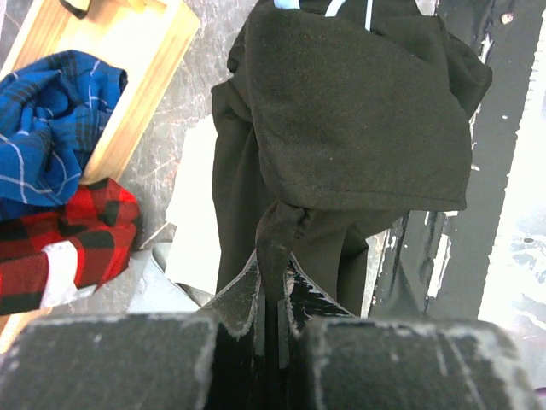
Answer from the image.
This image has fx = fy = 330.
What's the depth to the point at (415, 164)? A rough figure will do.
12 centimetres
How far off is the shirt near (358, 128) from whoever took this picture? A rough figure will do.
10 centimetres
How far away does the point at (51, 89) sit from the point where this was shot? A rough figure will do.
45 centimetres
